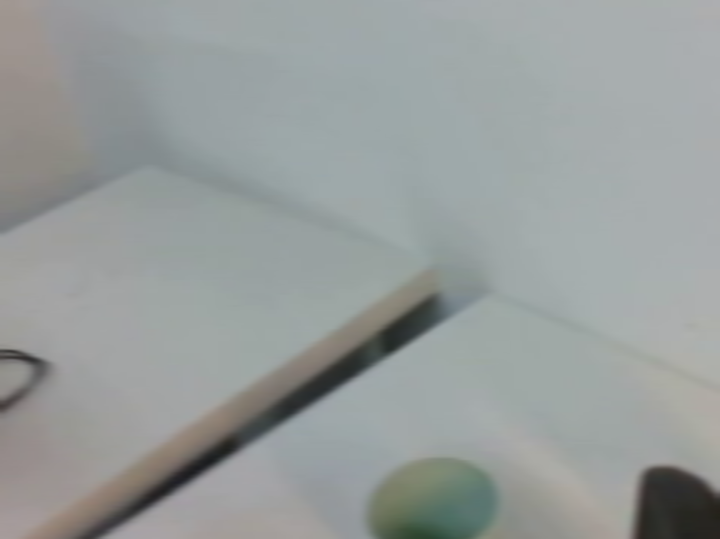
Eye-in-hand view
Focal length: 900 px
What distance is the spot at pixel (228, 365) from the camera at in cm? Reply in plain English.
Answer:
About 86.5 centimeters from the camera.
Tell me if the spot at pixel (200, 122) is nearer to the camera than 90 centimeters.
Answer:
No.
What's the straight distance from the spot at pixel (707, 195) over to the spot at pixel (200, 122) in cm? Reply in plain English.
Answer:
Best guess: 75.7 centimeters.
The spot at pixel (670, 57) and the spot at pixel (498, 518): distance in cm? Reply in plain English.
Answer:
Around 31.2 centimeters.
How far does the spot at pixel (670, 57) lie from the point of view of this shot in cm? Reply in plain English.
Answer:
The camera is 58.0 centimeters from the spot at pixel (670, 57).
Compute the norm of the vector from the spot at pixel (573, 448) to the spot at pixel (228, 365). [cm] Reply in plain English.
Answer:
About 35.3 centimeters.
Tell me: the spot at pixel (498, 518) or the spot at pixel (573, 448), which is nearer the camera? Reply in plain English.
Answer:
The nearer one is the spot at pixel (498, 518).
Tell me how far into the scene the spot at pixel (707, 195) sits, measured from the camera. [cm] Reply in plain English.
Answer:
The spot at pixel (707, 195) sits about 60.7 centimeters away.
